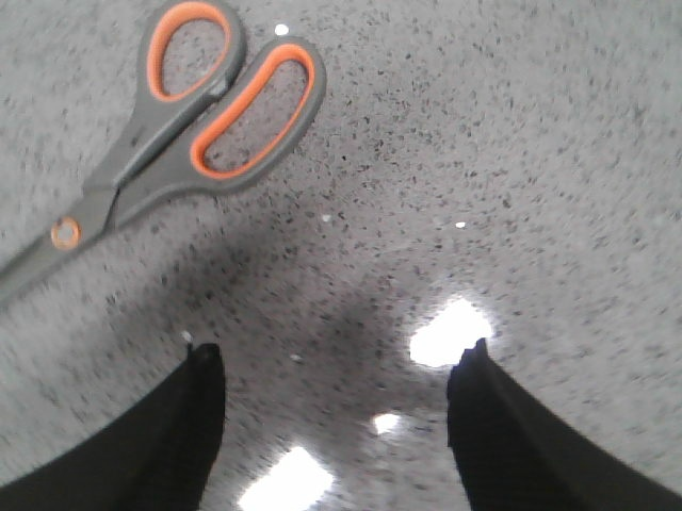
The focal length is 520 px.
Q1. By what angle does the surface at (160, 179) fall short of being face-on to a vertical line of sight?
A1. 2°

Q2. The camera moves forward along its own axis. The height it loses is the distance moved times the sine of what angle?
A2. 85°

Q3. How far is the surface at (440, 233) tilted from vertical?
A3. 90°

